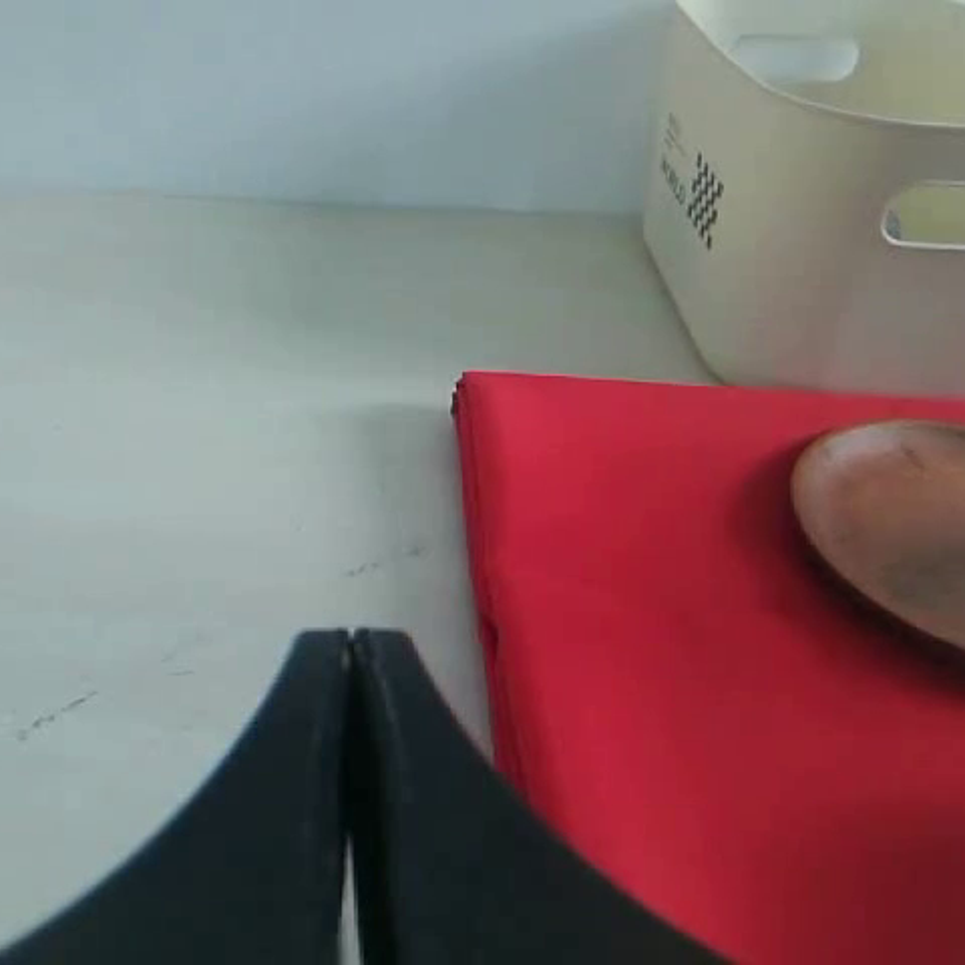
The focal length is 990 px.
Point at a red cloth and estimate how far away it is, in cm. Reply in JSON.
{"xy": [770, 768], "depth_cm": 30.5}
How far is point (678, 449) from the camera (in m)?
0.42
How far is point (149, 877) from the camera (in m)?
0.07
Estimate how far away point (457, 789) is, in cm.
8.1
